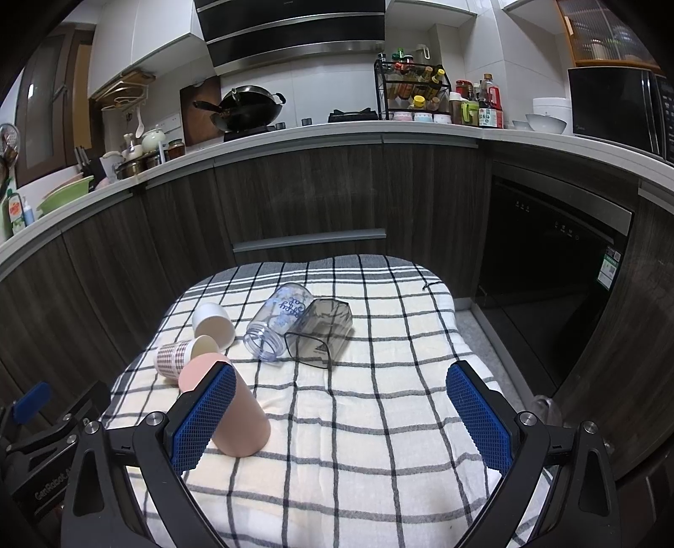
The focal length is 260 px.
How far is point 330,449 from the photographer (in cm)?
24.0

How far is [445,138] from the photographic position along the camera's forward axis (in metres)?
0.735

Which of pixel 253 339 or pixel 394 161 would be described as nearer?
pixel 253 339

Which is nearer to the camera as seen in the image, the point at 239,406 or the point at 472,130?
the point at 239,406

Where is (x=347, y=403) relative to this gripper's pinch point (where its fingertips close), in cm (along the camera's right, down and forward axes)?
(0.6, 10.0, 16.4)

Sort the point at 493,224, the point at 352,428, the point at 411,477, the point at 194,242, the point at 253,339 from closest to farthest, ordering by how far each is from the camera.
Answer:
the point at 411,477 → the point at 352,428 → the point at 253,339 → the point at 493,224 → the point at 194,242

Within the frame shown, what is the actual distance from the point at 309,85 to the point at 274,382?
1.420 meters

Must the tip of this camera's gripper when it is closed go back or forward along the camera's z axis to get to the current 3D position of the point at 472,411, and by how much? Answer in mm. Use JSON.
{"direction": "back", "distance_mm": 49}

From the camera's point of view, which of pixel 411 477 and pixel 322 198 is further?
pixel 322 198

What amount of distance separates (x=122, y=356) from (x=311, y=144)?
1008 mm

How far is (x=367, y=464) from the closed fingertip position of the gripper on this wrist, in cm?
17.3

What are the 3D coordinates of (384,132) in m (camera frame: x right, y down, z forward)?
(0.144, -0.519, 0.737)

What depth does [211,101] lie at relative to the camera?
1.033 metres

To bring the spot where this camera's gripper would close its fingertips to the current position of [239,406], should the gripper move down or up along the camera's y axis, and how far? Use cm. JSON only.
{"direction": "down", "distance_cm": 7.2}

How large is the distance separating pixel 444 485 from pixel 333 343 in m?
0.252

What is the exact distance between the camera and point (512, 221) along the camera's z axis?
702 millimetres

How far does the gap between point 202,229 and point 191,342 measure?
2.500 feet

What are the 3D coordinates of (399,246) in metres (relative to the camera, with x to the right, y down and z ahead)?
(0.224, -0.164, 0.964)

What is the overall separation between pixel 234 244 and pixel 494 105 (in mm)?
1162

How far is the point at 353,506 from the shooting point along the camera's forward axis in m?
0.183

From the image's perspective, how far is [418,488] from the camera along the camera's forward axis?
7.45 inches

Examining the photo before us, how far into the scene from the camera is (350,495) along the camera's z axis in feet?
0.634

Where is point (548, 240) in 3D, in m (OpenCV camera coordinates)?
(0.566, -0.134, 0.534)

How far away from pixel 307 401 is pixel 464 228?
892 mm

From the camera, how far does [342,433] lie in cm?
25.7

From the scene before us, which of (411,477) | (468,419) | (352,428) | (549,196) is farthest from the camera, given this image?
(549,196)

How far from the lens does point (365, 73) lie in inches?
40.31
